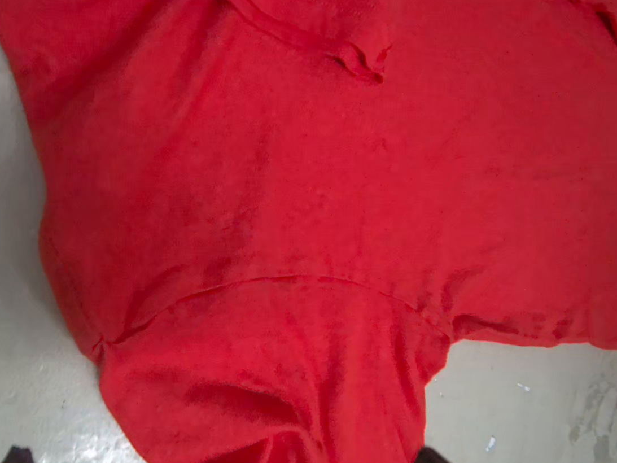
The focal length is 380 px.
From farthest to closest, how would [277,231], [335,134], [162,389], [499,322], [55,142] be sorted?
[499,322] > [335,134] > [277,231] > [162,389] > [55,142]

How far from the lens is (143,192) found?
15.8 centimetres

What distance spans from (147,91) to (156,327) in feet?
0.32

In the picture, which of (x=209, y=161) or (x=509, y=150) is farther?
(x=509, y=150)

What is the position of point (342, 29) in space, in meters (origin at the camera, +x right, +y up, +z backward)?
(0.015, 0.097, -0.208)

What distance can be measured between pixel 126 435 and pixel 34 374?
47 millimetres

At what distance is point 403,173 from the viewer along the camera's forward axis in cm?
25.0

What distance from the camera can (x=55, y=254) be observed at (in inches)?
5.24

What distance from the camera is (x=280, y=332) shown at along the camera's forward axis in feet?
0.65

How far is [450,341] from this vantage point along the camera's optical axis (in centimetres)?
25.3

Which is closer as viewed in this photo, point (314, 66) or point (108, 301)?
point (108, 301)

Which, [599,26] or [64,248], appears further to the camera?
[599,26]

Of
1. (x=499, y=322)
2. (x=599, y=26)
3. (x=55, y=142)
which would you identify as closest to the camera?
(x=55, y=142)

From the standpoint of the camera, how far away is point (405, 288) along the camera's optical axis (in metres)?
0.25

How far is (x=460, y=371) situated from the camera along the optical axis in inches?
11.04

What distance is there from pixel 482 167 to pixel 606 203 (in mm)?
162

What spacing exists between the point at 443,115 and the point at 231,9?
156 millimetres

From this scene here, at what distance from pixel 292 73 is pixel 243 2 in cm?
4.0

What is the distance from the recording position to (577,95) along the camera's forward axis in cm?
36.7

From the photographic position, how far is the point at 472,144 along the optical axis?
289 mm

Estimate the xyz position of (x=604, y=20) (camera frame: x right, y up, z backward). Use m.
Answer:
(0.241, 0.165, -0.392)

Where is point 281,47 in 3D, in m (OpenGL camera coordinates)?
(-0.016, 0.089, -0.202)

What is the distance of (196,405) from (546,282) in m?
0.28
